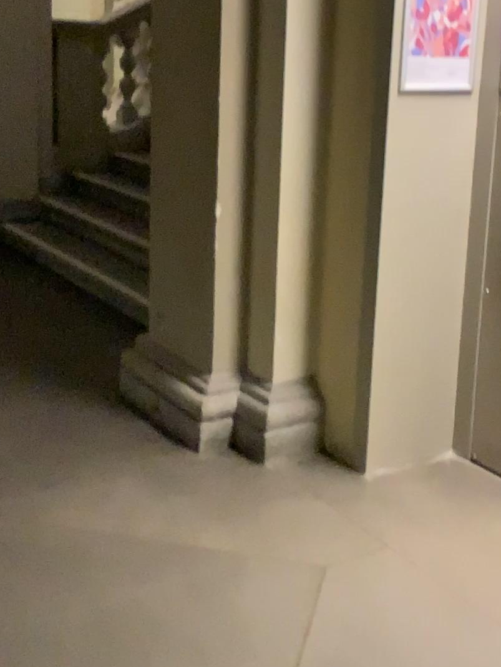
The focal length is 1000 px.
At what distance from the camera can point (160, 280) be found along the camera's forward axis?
12.7 ft

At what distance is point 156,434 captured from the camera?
3817 millimetres

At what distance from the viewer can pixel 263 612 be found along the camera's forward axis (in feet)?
8.86

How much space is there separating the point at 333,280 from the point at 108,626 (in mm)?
1440

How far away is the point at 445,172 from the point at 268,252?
682mm

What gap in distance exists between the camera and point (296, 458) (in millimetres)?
3599

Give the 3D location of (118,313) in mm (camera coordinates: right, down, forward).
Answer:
(-655, -104, 5050)

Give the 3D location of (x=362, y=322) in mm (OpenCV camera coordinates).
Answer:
(382, -37, 3427)

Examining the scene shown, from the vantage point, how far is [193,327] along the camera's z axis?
3749mm

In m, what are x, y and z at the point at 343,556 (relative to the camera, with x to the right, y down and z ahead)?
(0.27, 0.65, 2.99)

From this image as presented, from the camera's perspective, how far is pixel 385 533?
10.3 ft

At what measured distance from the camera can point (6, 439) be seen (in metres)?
3.75

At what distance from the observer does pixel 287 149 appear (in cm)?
340

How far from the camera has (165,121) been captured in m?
3.65
